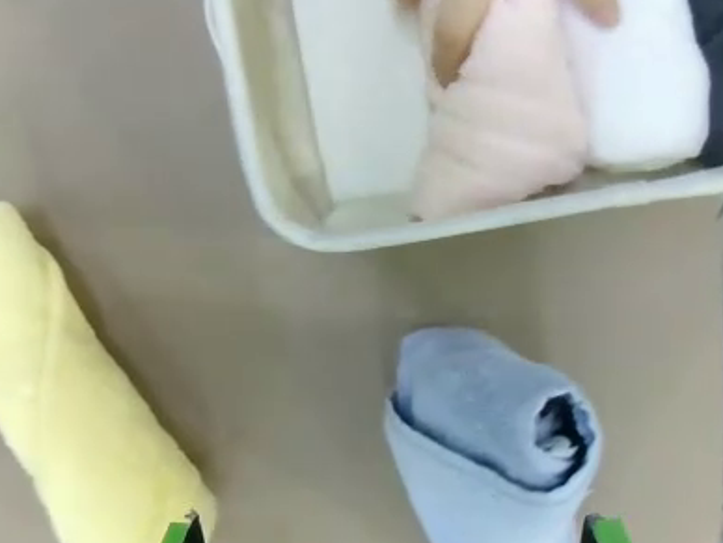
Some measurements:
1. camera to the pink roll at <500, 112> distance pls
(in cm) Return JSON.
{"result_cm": 30.1}
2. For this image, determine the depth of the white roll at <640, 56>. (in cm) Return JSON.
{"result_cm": 29.2}
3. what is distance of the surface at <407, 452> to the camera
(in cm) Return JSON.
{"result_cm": 33.2}
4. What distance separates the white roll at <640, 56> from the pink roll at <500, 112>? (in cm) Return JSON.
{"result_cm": 7.4}
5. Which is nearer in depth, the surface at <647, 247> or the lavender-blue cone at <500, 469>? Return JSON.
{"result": "lavender-blue cone at <500, 469>"}
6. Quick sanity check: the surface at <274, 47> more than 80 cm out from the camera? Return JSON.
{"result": false}
